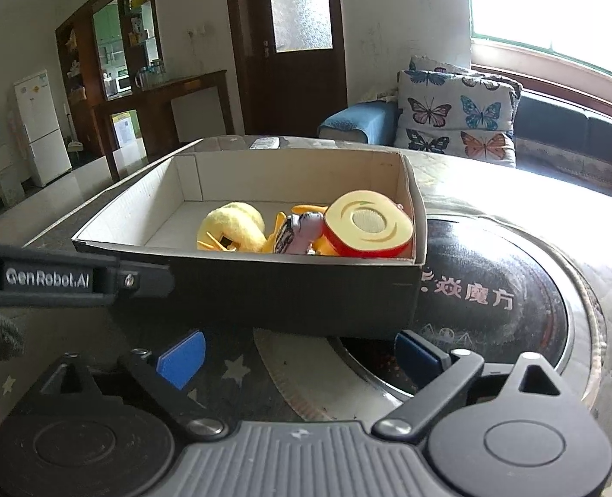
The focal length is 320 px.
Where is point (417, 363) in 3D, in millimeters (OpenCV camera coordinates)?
(37, 38, 96)

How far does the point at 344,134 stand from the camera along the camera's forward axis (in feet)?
3.93

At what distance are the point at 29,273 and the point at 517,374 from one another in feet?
0.47

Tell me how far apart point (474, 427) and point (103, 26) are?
4.51 m

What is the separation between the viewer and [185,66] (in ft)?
7.11

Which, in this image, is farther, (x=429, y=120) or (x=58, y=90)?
(x=58, y=90)

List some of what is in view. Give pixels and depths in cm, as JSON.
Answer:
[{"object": "duck", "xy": [233, 226], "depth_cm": 21.0}, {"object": "round black inset plate", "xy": [493, 297], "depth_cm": 22.9}]

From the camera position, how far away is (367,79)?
5.747 feet

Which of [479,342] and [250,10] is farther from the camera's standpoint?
[250,10]

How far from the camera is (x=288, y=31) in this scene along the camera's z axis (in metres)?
2.06

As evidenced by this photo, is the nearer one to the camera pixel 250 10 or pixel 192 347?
pixel 192 347

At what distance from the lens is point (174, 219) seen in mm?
336

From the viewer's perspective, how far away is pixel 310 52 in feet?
6.45

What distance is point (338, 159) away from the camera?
321 millimetres

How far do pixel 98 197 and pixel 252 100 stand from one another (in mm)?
2074

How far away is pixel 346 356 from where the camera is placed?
196mm

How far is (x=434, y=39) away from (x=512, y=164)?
2.863 ft

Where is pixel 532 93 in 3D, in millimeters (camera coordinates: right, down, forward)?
(1335, -924, 1373)
